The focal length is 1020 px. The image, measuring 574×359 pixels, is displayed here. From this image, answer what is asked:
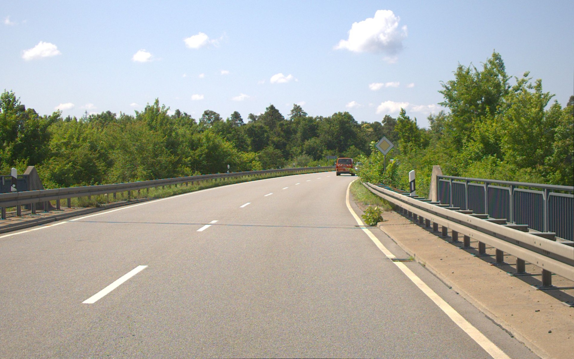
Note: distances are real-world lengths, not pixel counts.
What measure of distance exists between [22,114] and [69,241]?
2563 cm

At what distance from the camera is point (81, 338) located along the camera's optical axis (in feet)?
28.7

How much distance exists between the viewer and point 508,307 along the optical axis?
10.4m

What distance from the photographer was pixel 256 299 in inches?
458

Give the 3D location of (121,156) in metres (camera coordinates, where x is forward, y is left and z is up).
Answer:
(63.42, 10.14, 1.21)

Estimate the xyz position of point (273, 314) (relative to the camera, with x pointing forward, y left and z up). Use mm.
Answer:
(10391, 114, -1398)

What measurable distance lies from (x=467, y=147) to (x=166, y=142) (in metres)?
24.4

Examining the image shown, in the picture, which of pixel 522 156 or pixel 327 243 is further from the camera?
pixel 522 156

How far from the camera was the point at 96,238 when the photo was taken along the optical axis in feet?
66.7

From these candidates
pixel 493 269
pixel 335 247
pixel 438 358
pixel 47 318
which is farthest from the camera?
pixel 335 247

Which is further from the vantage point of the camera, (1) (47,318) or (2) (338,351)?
(1) (47,318)

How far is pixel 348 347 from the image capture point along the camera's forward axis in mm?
8526

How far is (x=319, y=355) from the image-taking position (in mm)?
8210

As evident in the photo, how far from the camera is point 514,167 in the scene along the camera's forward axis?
123 feet

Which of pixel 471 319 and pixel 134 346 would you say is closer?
pixel 134 346

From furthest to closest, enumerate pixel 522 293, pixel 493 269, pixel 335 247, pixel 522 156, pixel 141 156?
1. pixel 141 156
2. pixel 522 156
3. pixel 335 247
4. pixel 493 269
5. pixel 522 293

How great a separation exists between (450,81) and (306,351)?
1573 inches

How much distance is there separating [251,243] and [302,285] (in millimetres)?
6842

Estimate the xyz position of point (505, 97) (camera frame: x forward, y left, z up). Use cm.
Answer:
(4546, -976, 347)

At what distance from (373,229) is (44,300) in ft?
45.8

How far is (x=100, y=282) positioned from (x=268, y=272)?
8.53ft

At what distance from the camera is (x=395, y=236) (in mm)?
21539

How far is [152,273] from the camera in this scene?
14.1 metres
